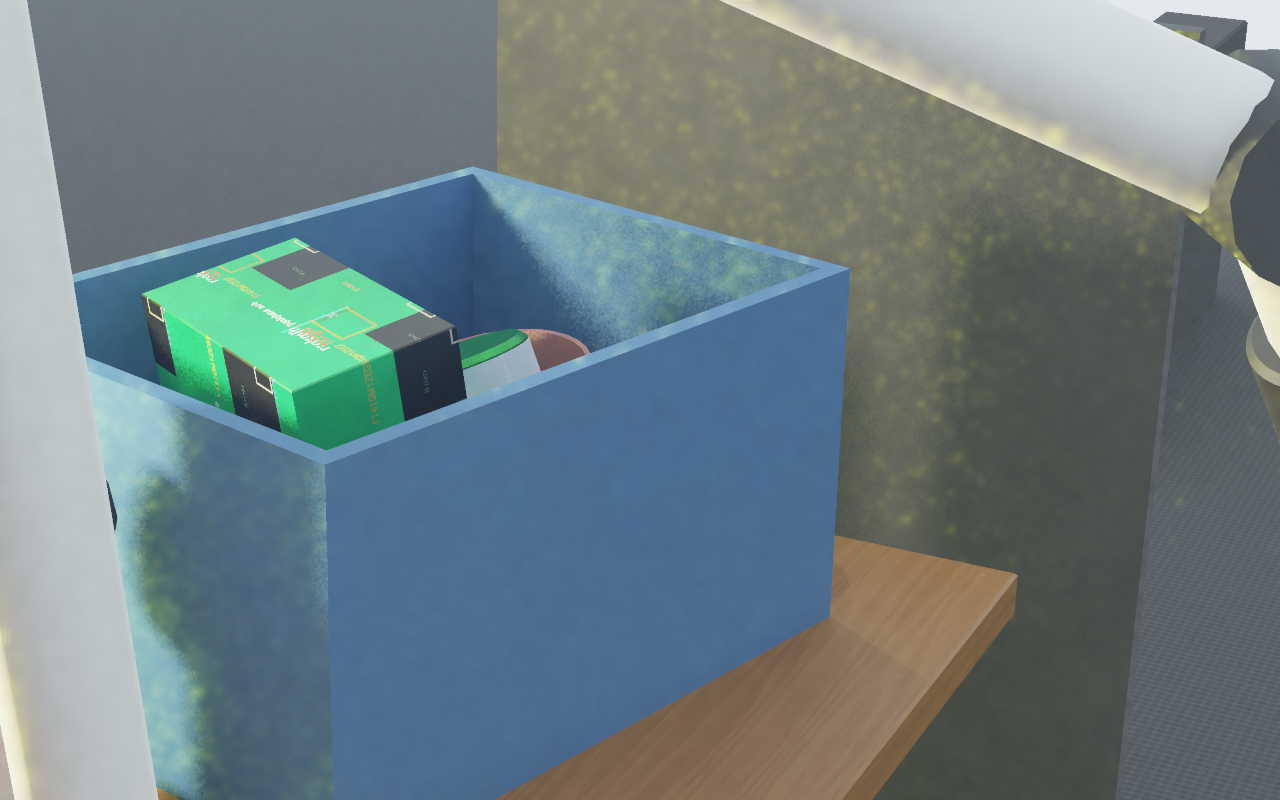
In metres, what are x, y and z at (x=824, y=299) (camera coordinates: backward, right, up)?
(-1.334, 0.104, 0.057)

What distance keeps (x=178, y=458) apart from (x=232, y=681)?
11.3 cm

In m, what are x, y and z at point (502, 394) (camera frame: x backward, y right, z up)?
(-1.148, -0.067, 0.003)

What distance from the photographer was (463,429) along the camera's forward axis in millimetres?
1127

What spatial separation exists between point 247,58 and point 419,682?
15.331ft

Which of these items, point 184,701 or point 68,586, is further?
point 184,701

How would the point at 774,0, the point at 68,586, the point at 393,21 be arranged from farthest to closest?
the point at 393,21 > the point at 68,586 > the point at 774,0

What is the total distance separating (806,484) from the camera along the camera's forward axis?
1.368 meters

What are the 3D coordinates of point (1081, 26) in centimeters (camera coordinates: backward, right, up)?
(-78.3, 14.6, 12.4)

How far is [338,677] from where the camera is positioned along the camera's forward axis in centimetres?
110.4

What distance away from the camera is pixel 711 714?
4.292ft

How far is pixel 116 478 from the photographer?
1172mm

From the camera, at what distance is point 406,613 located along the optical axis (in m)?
1.129

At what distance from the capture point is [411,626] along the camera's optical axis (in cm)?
113.4

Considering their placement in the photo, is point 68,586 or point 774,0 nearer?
point 774,0

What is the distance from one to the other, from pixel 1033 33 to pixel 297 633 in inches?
19.47

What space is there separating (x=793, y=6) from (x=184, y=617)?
20.90 inches

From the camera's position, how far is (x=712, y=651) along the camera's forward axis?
133.8 cm

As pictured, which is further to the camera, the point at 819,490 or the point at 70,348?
the point at 819,490

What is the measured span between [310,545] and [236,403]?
0.172 m

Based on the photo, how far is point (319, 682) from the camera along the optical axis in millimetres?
1106

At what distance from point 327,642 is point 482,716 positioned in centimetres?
12.8

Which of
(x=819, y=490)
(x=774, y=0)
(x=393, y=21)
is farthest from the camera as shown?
(x=393, y=21)
